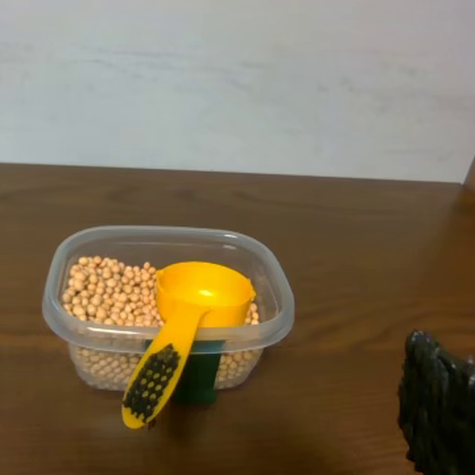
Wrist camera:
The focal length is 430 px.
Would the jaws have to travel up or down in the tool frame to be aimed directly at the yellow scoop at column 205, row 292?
down

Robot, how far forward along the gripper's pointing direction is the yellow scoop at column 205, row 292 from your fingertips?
18 centimeters

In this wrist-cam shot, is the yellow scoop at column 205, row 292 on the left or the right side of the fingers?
right

